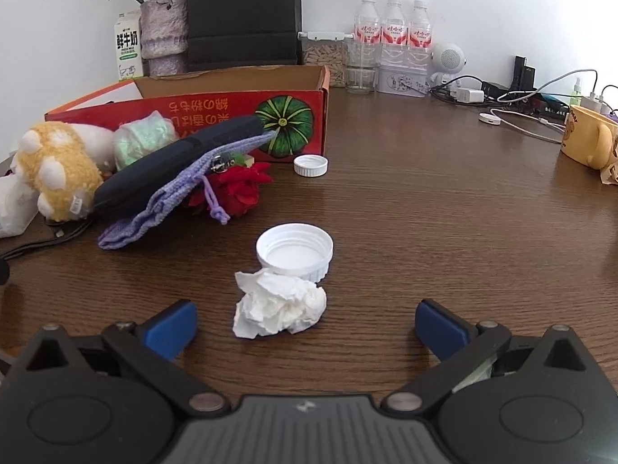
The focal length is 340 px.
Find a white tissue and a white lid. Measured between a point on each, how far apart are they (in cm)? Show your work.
White tissue: pixel (275, 302), depth ≈ 14.3 cm
White lid: pixel (307, 165), depth ≈ 29.6 cm
Difference in the image plane ≈ 8.7 cm
Depth difference = 29.6 - 14.3 = 15.3 cm
Total distance = √(difference in the image plane² + depth difference²) = √(8.7² + 15.3²) = 17.6 cm
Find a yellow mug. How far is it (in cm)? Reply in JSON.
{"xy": [578, 145], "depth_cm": 36.5}
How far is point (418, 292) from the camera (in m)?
0.173
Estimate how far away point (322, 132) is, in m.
0.301
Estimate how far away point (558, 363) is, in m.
0.066
